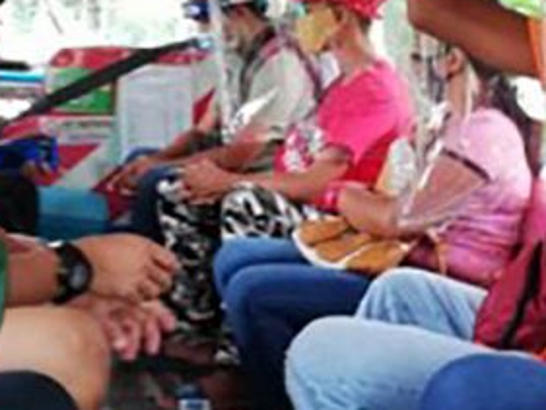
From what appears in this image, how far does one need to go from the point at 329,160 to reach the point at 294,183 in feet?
0.42

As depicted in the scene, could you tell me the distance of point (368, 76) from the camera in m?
3.24

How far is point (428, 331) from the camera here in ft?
7.48

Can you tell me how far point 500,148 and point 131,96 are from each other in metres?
2.75

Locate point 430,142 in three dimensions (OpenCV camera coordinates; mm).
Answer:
(357, -141, 2933)

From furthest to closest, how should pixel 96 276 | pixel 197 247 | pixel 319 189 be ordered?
pixel 197 247 → pixel 319 189 → pixel 96 276

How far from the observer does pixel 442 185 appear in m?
2.63

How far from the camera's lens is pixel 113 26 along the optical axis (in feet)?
17.8

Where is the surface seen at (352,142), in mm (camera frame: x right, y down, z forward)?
(200, -156, 3258)

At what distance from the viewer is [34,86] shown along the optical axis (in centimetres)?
528

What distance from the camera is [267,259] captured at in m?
3.27

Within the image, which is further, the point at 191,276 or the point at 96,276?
the point at 191,276

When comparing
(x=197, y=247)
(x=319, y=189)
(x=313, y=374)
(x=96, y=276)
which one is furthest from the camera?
(x=197, y=247)

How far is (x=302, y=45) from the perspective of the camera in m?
3.76

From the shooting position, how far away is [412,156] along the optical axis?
309 centimetres

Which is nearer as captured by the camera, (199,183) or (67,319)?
(67,319)

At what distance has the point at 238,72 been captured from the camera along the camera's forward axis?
4388 millimetres

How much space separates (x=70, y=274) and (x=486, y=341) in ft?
2.77

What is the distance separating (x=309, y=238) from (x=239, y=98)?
1316mm

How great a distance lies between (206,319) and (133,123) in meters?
1.29

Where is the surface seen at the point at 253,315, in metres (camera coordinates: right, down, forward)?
(-0.04, 0.25, 2.99)

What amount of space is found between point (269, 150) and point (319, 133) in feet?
2.16

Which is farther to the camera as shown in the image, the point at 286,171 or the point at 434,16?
the point at 286,171
